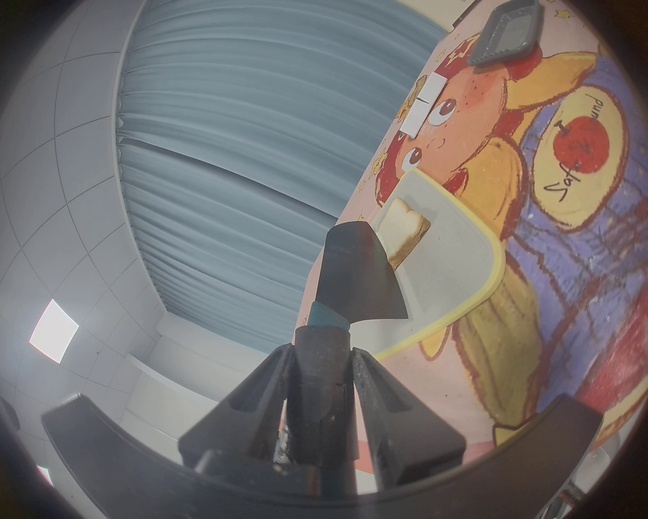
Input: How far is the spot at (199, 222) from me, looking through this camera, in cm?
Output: 128.2cm
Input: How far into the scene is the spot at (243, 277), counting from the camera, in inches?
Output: 65.3in
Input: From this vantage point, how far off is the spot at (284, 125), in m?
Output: 0.817m
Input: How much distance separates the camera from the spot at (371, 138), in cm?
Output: 80.7cm
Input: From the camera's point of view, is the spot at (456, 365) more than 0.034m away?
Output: yes
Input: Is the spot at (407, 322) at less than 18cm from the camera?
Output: yes
